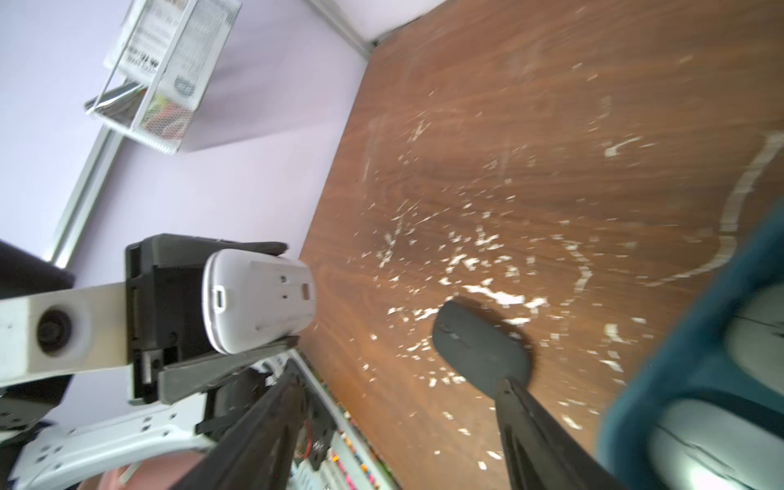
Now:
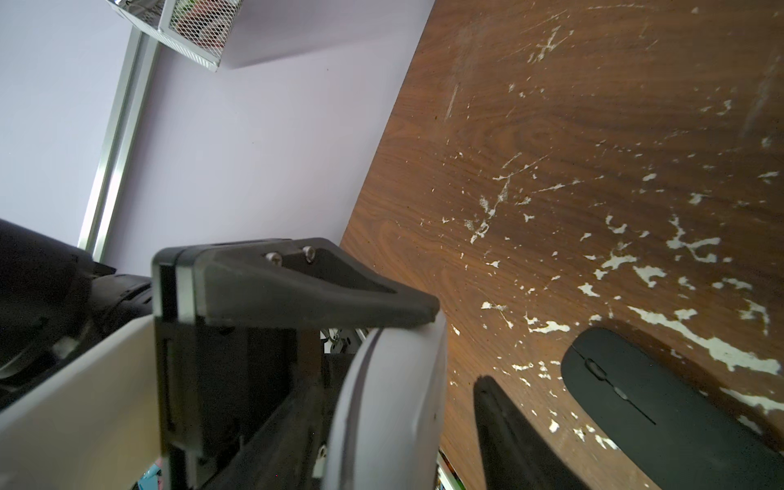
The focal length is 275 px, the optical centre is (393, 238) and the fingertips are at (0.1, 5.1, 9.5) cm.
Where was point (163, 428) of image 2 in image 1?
[129, 341]
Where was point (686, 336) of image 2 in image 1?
[488, 295]
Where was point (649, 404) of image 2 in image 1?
[467, 337]
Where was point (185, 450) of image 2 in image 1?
[143, 350]
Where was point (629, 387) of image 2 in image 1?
[458, 331]
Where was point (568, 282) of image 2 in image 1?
[435, 279]
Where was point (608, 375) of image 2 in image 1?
[449, 328]
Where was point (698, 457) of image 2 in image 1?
[489, 359]
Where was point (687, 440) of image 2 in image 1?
[484, 351]
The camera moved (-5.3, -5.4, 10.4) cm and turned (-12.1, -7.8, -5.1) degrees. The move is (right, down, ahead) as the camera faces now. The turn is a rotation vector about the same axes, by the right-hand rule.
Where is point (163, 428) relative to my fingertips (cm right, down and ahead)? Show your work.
In image 1: (129, 341)
Lens distortion: small
Corrected for the turn = (129, 341) rotated by (12.1, 7.8, 5.1) degrees = (198, 253)
Parallax in y = 253 - 428 = -175 px
Pixels from centre = 253 - 238 = 15 px
Depth = (focal length * move down - pixels from centre * move ahead) / parallax = (275 * (-5.4) - 15 * 10.4) / (-175) = (-1485 - 156) / (-175) = -1641 / (-175) = 9.4 cm
Right of the camera ≈ -7.9 cm
Down from the camera ≈ 6.1 cm
Offset = (right, down, depth) - fingertips = (-7.9, 6.1, 9.4) - (0.1, 5.1, 9.5) = (-8.0, 1.0, -0.1) cm
Would the fingertips close on that exact spot? no
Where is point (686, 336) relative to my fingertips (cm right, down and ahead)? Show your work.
In image 1: (488, 295)
Lens distortion: small
Corrected for the turn = (488, 295) rotated by (12.1, 7.8, 5.1) degrees = (526, 248)
Parallax in x = 526 - 686 = -160 px
Pixels from centre = 526 - 393 = 133 px
Depth = (focal length * move right - pixels from centre * move ahead) / parallax = (275 * (-5.3) - 133 * 10.4) / (-160) = (-1457.5 - 1383.2) / (-160) = -2840.7 / (-160) = 17.8 cm
Right of the camera ≈ 19.0 cm
Down from the camera ≈ 6.0 cm
Offset = (right, down, depth) - fingertips = (19.0, 6.0, 17.8) - (0.1, 5.1, 9.5) = (18.9, 0.9, 8.3) cm
Would the fingertips close on that exact spot? no
